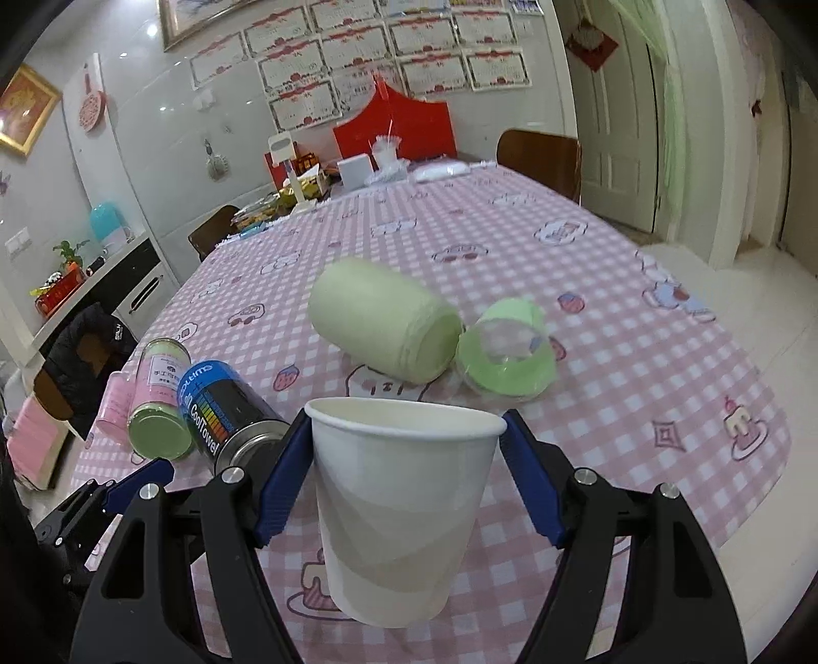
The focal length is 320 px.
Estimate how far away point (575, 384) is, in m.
0.201
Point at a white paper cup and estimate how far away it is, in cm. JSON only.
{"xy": [402, 476], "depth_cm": 8.2}
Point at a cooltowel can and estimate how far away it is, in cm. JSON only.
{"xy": [228, 420], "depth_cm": 16.0}
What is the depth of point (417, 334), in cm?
19.6
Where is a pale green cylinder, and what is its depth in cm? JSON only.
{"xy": [382, 316], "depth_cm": 20.5}
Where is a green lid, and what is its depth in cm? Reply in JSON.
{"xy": [157, 429], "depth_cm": 20.0}
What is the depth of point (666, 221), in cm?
146.7
